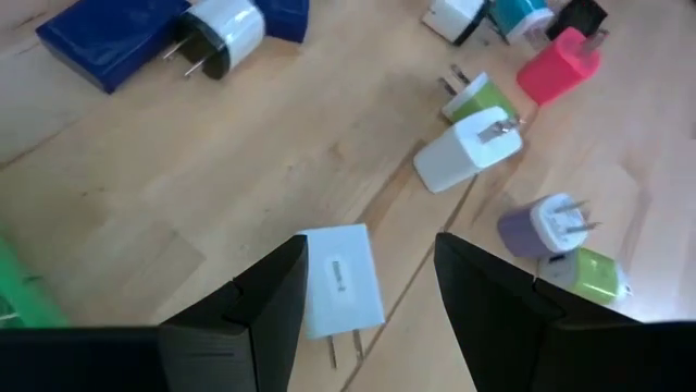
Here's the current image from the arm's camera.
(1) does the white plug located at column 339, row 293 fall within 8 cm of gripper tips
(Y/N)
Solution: Y
